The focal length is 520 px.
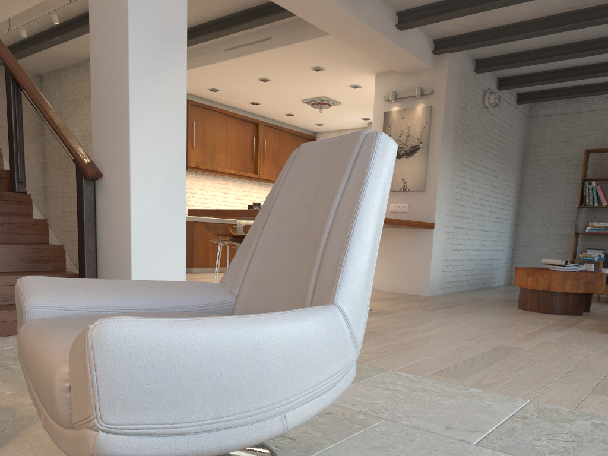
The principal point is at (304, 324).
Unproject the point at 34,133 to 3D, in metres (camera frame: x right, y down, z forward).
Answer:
(-2.02, -1.43, 3.88)

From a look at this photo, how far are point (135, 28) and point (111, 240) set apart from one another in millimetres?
1317

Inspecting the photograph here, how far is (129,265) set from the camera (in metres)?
3.40

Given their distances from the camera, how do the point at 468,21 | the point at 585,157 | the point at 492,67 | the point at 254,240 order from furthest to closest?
the point at 585,157, the point at 492,67, the point at 468,21, the point at 254,240

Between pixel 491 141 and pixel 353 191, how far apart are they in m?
7.04

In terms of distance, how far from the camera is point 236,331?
996 mm

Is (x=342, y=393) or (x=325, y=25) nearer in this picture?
(x=342, y=393)

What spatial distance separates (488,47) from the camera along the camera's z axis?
627 centimetres

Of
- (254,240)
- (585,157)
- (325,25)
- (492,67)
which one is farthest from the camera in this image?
(585,157)

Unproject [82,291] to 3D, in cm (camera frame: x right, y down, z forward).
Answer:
(-69, -10, 162)

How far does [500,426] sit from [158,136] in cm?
275

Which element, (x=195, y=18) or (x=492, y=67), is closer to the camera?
(x=195, y=18)

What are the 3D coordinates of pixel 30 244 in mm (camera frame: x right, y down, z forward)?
(-1995, -585, 3778)

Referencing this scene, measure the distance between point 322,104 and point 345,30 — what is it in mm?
2969

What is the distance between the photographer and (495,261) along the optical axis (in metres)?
8.42

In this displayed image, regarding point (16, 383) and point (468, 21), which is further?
point (468, 21)

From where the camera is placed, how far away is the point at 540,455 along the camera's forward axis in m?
1.72

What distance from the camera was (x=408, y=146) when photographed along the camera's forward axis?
6.53 m

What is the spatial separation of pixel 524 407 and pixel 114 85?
9.98 feet

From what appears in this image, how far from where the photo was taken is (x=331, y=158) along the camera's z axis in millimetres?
1586

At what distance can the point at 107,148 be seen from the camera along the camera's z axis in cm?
341

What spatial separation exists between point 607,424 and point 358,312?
133cm

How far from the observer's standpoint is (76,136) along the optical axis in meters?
7.80
